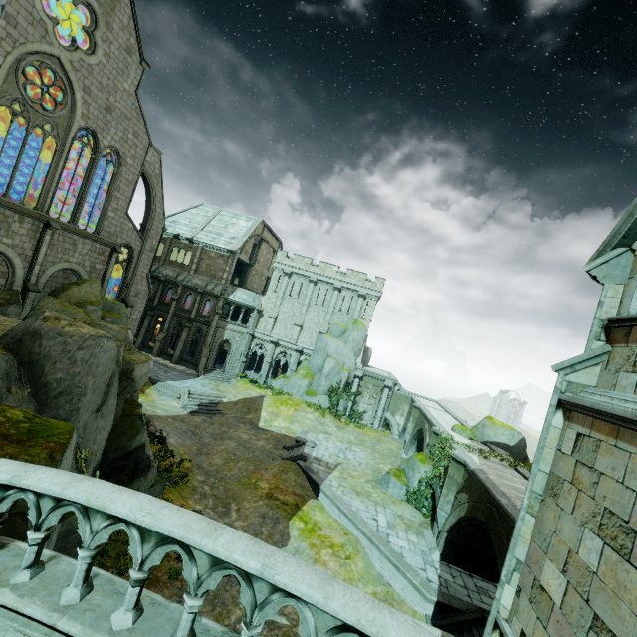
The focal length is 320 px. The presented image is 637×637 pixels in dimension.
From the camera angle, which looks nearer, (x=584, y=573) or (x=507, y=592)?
(x=584, y=573)

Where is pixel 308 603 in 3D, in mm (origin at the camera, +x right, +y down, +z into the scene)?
(-103, 2808, 3137)

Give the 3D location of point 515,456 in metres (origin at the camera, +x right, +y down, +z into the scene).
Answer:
(13.72, 9.62, 22.23)

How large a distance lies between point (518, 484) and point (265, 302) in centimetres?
3116

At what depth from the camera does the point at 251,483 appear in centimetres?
1947

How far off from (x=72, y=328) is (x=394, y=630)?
10.4m

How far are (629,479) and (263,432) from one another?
83.9 feet

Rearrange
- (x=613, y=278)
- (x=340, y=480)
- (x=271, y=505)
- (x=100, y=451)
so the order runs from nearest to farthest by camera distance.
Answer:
1. (x=613, y=278)
2. (x=100, y=451)
3. (x=271, y=505)
4. (x=340, y=480)

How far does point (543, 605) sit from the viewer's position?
5.38m

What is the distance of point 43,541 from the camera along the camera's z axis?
12.2 ft

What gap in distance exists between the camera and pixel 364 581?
14.2 meters

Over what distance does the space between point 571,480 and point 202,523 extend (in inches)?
242

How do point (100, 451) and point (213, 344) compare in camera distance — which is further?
point (213, 344)

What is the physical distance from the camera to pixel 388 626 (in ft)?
9.90

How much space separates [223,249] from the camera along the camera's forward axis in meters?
38.3

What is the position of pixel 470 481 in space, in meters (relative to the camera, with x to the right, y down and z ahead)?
(7.27, 7.80, 15.26)

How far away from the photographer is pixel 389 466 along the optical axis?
87.0 ft

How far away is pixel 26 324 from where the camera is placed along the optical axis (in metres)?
9.06

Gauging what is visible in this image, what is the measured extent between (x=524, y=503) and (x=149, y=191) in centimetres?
3405

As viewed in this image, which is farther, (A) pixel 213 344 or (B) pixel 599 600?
(A) pixel 213 344

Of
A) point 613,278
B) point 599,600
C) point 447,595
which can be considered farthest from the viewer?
point 447,595

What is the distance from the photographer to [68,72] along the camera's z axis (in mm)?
20172

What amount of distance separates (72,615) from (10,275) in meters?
24.8
